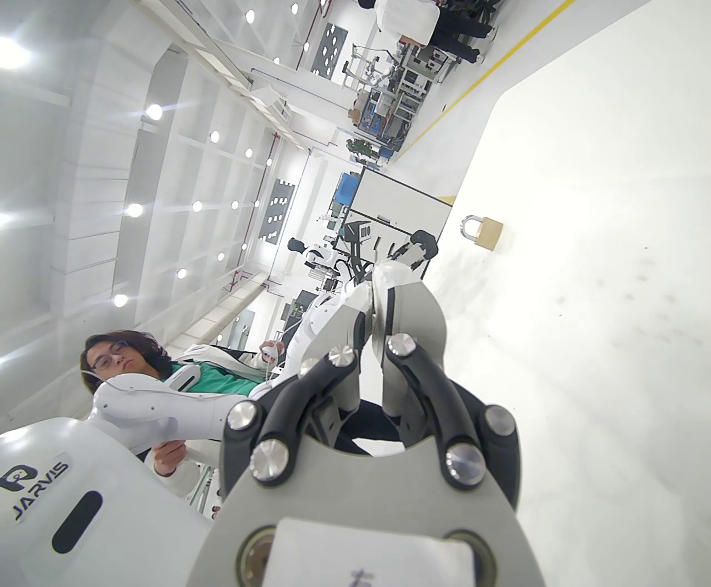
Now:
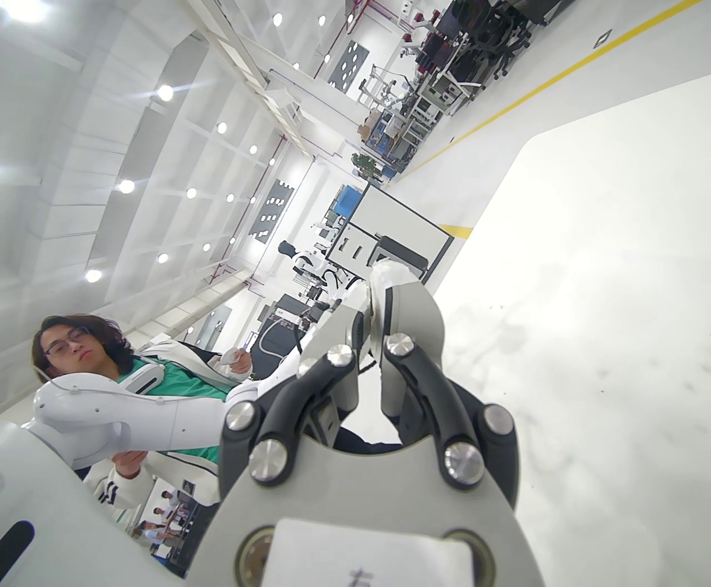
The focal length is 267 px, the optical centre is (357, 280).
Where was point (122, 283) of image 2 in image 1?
[148, 302]
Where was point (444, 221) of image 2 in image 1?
[445, 193]
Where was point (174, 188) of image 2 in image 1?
[180, 204]
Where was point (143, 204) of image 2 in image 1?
[154, 224]
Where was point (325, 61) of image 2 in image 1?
[305, 50]
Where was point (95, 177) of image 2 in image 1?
[104, 206]
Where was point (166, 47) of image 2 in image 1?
[147, 66]
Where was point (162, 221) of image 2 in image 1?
[174, 238]
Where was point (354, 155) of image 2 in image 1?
[349, 141]
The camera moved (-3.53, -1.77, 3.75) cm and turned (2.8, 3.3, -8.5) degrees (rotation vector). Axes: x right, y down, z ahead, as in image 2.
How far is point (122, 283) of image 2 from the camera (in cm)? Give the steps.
In image 1: (148, 302)
Lens distortion: too large to triangulate
Depth by eye ≈ 393.1 cm
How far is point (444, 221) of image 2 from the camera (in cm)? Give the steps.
In image 1: (445, 193)
Lens distortion: small
Without the rotation = (445, 193) rotated by (-2.8, -3.3, 8.5) degrees = (438, 221)
Shift in x = 438 − 444 = -6 px, too small to triangulate
Depth by eye ≈ 266.0 cm
